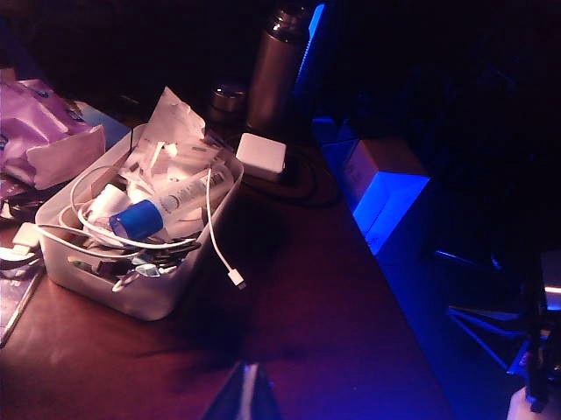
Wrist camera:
(1) Camera-to-liquid glue seen at column 146, row 216 range? (Unit: mm)
Solution: 412 mm
(2) How far from the camera would you say the white power brick is? (Unit: mm)
Solution: 638 mm
(3) Would you mind estimating how wide the white power brick is? (Unit: mm)
Solution: 77 mm
